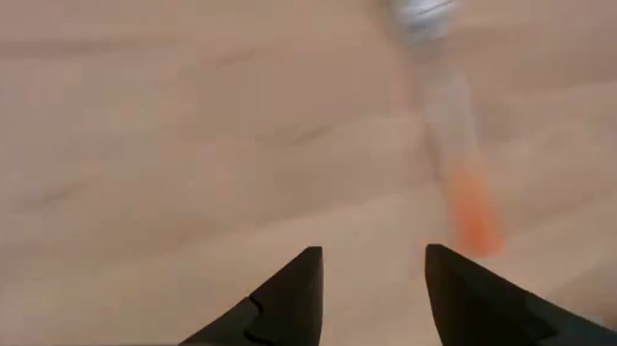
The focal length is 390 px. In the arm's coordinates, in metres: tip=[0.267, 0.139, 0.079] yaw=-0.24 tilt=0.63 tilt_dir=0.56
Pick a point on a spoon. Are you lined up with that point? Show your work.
Spoon: pixel (447, 101)
Going straight down, the gripper lands at: (267, 243)
Error right in the picture ≈ 0.124 m
Error up in the picture ≈ 0.092 m
Picture right, in the arm's axes = (cos(yaw), sin(yaw)) = (cos(-0.24), sin(-0.24)) = (0.971, -0.238)
Picture up, in the arm's axes = (-sin(yaw), cos(yaw)) = (0.238, 0.971)
Move = error right * picture right + error up * picture up = 0.124 * (0.971, -0.238) + 0.092 * (0.238, 0.971) = (0.142, 0.060) m
Goal = tip + move = (0.267, 0.139) + (0.142, 0.060) = (0.409, 0.199) m
Length of the move = sqrt(0.142^2 + 0.060^2) = 0.154 m
Lined up (within 0.02 m)? 0.154 >= 0.02, so no
